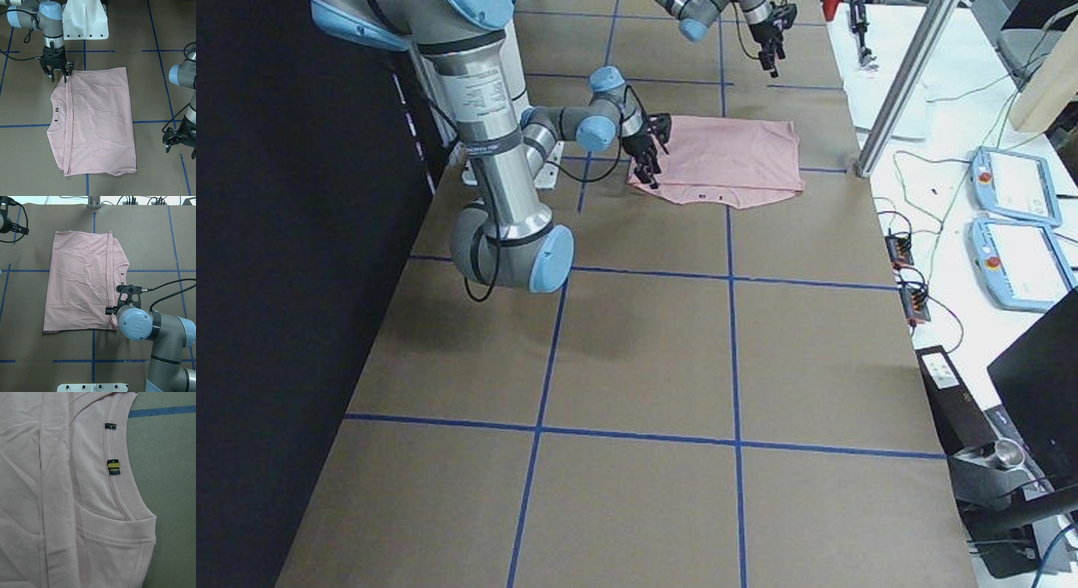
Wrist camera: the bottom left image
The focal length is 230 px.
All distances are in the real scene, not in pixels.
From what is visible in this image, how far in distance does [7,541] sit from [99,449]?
0.127 metres

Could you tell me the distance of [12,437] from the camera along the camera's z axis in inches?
9.77

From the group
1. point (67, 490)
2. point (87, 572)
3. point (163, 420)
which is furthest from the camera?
point (163, 420)

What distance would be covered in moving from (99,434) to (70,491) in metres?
0.072

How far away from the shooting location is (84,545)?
203 mm

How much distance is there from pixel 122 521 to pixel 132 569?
0.042m

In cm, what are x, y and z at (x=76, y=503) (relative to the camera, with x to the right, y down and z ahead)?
(-2.1, 1.3, 21.8)

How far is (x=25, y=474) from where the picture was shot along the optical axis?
0.757ft

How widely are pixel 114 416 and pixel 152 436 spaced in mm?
49

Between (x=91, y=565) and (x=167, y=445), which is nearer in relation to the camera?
(x=91, y=565)

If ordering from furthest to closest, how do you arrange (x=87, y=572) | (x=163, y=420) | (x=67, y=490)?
(x=163, y=420), (x=67, y=490), (x=87, y=572)

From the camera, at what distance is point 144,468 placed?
0.761ft

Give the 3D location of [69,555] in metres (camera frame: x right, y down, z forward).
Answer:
(-0.025, 0.057, 0.199)

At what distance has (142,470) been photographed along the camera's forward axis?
231 millimetres

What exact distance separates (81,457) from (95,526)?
2.92 inches

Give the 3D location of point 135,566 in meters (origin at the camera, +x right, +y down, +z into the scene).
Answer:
(0.032, 0.065, 0.195)

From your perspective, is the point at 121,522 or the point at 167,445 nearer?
the point at 121,522

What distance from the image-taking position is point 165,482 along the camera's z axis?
0.742ft

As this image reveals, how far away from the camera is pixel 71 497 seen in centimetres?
22.0

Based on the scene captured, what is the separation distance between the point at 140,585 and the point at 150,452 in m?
0.130

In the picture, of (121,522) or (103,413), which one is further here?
(103,413)

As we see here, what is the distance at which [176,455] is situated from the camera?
0.778 feet

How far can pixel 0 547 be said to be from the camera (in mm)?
203
